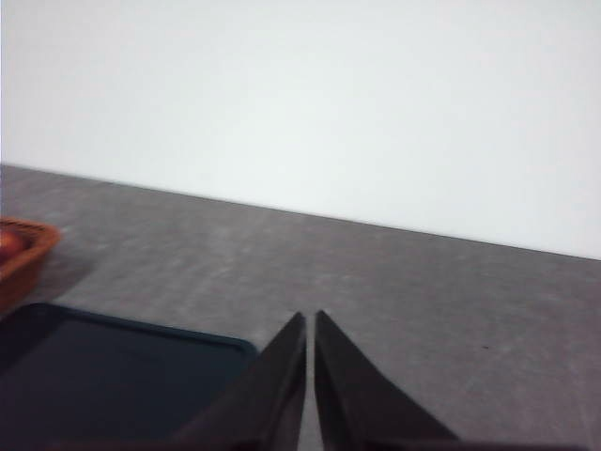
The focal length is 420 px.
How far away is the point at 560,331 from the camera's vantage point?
52.1cm

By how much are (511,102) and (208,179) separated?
51.0 cm

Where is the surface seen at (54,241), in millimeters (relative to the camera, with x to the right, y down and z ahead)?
(-289, 19, 486)

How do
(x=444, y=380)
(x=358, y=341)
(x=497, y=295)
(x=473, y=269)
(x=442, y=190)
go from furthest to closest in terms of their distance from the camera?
1. (x=442, y=190)
2. (x=473, y=269)
3. (x=497, y=295)
4. (x=358, y=341)
5. (x=444, y=380)

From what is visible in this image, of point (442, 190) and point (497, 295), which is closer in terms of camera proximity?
point (497, 295)

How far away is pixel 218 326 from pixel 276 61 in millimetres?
420

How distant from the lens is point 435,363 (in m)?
0.449

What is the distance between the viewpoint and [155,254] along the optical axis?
1.945ft

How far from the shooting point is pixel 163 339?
437mm

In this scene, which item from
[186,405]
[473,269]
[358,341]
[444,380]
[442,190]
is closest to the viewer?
[186,405]

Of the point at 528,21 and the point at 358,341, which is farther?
the point at 528,21

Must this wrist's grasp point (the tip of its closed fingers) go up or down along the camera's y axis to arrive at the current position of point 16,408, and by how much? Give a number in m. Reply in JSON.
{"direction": "down", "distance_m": 0.122}

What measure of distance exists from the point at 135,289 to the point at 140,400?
177 millimetres

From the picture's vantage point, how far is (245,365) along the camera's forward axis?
0.414 m

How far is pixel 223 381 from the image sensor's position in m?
0.396

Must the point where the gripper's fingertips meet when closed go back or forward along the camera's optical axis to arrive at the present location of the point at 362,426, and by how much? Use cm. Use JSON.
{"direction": "back", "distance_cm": 5.4}

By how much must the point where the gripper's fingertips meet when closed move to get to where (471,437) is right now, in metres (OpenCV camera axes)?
(0.141, 0.155, 0.246)

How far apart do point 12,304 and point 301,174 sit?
44.8 cm

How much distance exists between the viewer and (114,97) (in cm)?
74.0

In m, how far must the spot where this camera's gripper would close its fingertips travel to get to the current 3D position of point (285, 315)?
0.383

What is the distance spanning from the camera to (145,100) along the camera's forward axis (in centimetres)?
73.2

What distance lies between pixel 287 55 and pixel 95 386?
51.8cm

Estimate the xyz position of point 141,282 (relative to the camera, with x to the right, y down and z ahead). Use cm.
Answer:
(-20.8, 7.3, 53.1)

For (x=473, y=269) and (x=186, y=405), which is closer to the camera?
(x=186, y=405)

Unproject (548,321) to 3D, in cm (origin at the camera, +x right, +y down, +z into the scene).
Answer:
(30.4, 12.3, 53.7)

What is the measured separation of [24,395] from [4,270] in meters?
0.136

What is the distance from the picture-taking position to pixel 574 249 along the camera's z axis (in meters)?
0.700
